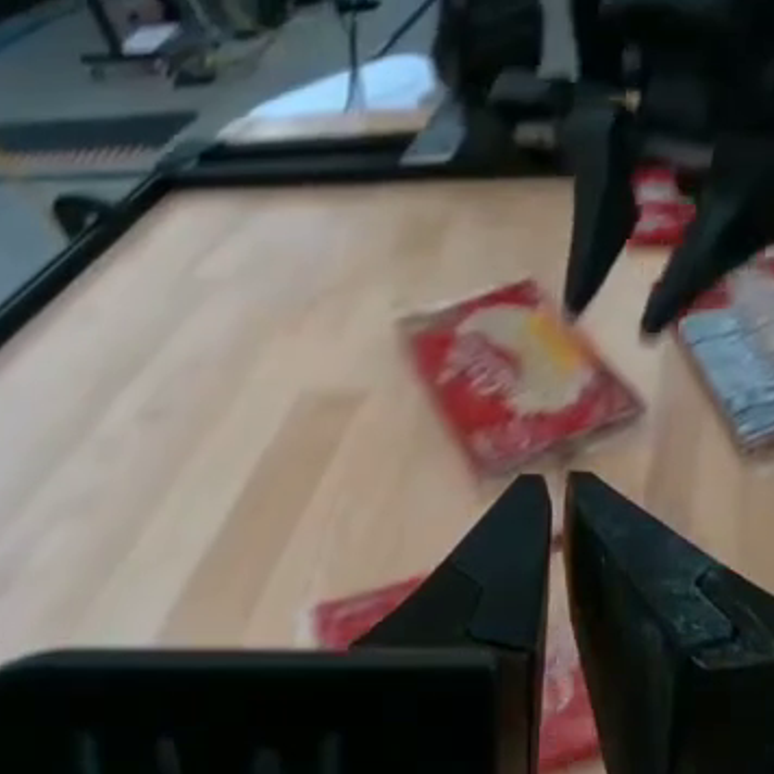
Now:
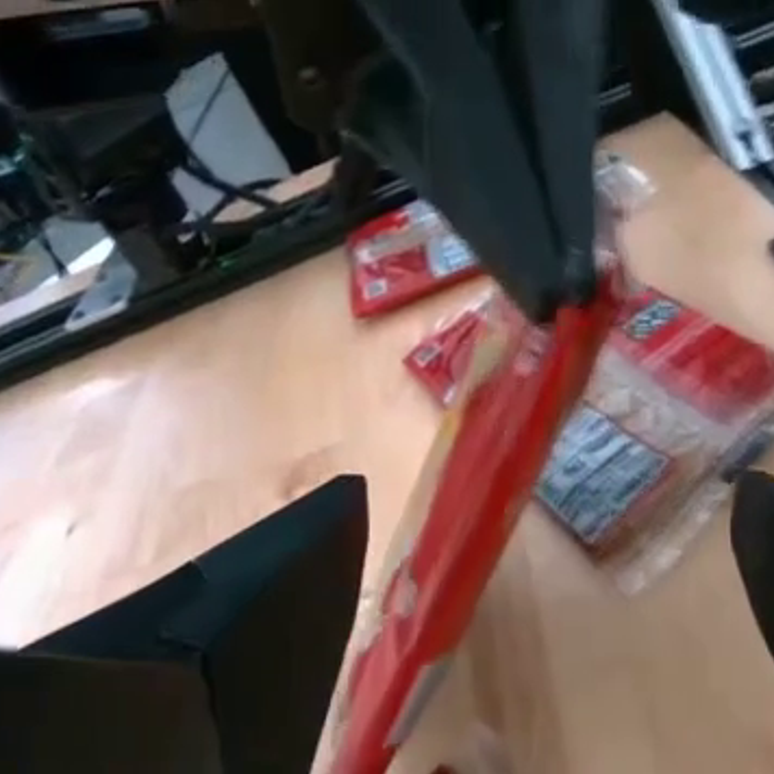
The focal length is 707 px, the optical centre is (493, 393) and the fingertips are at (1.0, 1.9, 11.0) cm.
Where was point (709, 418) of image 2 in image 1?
out of view
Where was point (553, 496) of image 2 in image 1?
[731, 408]
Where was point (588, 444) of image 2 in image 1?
[765, 386]
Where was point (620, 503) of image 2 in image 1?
[770, 427]
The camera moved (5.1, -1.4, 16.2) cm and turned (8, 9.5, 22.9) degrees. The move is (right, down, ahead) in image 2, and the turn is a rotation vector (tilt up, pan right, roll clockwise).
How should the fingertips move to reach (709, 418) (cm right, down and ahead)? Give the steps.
Match in image 1: out of view, so can't triangulate
Depth ~ 24.8 cm
Right of the camera = (x - centre x) * depth / focal length = (709 - 493) * 24.8 / 707 = 7.6 cm
Down from the camera = (y - centre y) * depth / focal length = (418 - 393) * 24.8 / 707 = 0.9 cm
From the fingertips = (right, down, depth) - fingertips = (7.6, 0.9, 24.8) - (1.0, 1.9, 11.0) = (6.6, -1.0, 13.8) cm
Between the fingers? no
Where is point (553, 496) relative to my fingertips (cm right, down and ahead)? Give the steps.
Match in image 1: (731, 408)
Lens distortion: small
Without the rotation = (731, 408) rotated by (-8, -9.5, -22.9) degrees = (617, 434)
Shift in x = 617 - 553 = 64 px
Pixels from centre = 617 - 493 = 124 px
Depth = (focal length * move right - pixels from centre * move ahead) / shift = (707 * 5.1 - 124 * 16.2) / 64 = (3605.7 - 2008.8) / 64 = 1596.9 / 64 = 25.0 cm
Right of the camera = (x - centre x) * depth / focal length = (553 - 493) * 25.0 / 707 = 2.1 cm
Down from the camera = (y - centre y) * depth / focal length = (496 - 393) * 25.0 / 707 = 3.6 cm
From the fingertips = (right, down, depth) - fingertips = (2.1, 3.6, 25.0) - (1.0, 1.9, 11.0) = (1.1, 1.7, 14.0) cm
Between the fingers? no
